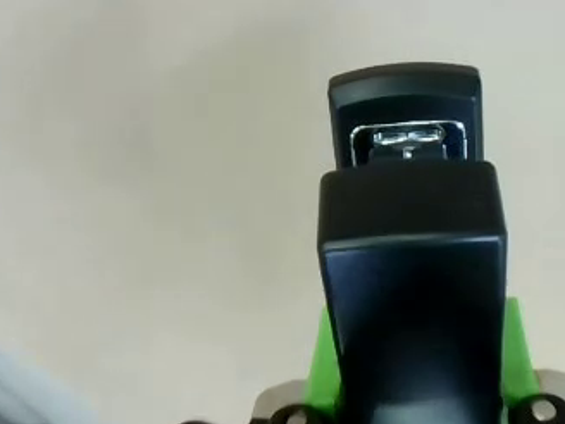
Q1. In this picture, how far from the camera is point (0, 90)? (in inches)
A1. I'd estimate 9 inches.

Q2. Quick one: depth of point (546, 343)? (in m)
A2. Depth: 0.33 meters.

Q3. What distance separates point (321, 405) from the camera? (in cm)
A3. 11 centimeters or so.

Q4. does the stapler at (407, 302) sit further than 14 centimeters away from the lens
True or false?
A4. False

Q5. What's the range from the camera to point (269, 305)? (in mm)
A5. The depth is 301 millimeters.

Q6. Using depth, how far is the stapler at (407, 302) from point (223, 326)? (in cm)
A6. They're about 22 centimeters apart.

